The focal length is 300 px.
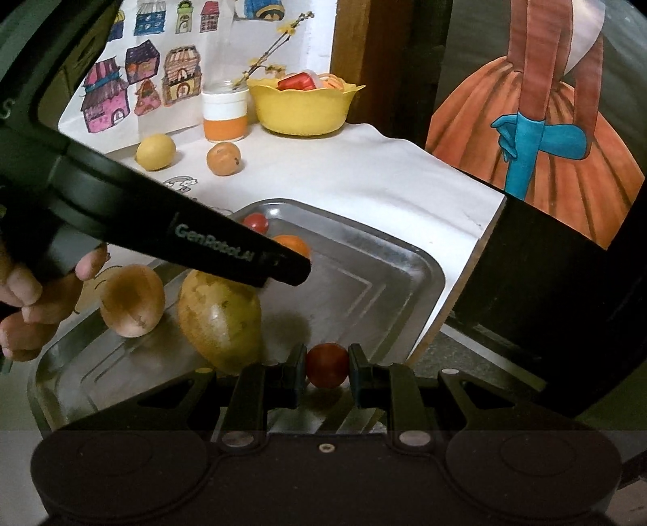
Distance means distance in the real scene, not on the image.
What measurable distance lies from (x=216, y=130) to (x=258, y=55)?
0.646 feet

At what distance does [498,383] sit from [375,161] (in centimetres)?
85.2

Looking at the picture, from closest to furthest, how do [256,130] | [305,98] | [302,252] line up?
[302,252] < [305,98] < [256,130]

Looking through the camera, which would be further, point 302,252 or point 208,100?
point 208,100

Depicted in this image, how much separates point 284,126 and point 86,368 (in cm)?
46.6

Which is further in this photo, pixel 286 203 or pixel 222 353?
pixel 286 203

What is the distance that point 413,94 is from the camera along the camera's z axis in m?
0.672

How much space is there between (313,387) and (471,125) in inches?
29.31

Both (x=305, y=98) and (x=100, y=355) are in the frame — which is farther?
(x=305, y=98)

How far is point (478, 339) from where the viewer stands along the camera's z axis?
96.3cm

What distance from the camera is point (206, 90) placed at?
0.410 metres

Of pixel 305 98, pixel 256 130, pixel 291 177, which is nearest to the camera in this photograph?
pixel 291 177

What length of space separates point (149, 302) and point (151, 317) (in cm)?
1.1

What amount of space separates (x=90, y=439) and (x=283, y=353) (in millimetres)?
149

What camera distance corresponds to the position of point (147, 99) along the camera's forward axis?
0.349 metres

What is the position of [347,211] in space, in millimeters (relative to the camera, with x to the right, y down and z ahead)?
(23, -74, 328)

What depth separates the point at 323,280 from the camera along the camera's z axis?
0.797ft

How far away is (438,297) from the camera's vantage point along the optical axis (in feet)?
0.705

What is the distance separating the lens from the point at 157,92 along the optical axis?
1.170 feet

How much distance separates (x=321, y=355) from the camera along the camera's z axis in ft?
0.427

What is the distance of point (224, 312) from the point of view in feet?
0.511

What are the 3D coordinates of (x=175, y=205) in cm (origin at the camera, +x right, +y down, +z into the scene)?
(-4.1, -2.0, 7.3)

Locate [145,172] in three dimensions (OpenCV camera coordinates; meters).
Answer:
(-0.273, -0.160, 0.378)
